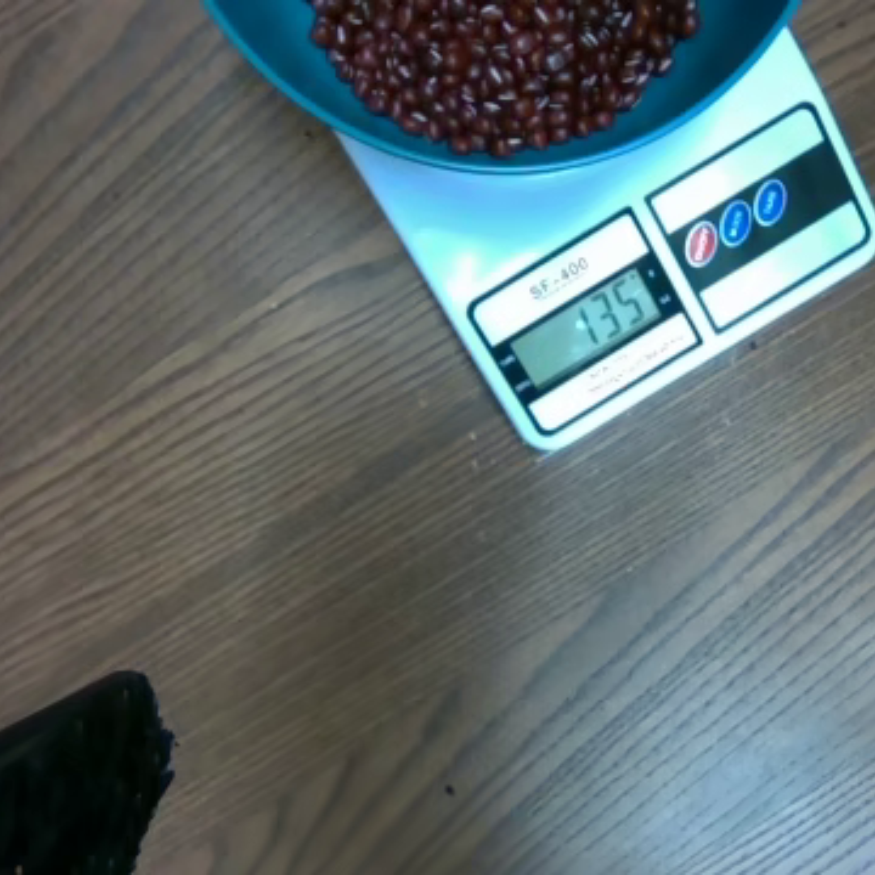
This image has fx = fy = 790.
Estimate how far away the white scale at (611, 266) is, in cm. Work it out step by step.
Real size ≈ 15.2 cm
Opposite edges: (441, 301), (814, 81)
Apparent size = √((814 − 441)² + (301 − 81)²) = 433 px
Distance = focal length × real size ÷ apparent size = 790 × 15.2 ÷ 433 = 27.7 cm
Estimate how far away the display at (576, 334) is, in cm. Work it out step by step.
Real size ≈ 5.3 cm
Opposite edges: (523, 368), (649, 290)
Apparent size = √((649 − 523)² + (368 − 290)²) = 148 px
Distance = focal length × real size ÷ apparent size = 790 × 5.3 ÷ 148 = 28.3 cm
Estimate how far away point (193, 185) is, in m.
0.286
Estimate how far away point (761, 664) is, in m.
0.321
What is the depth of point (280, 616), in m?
0.306
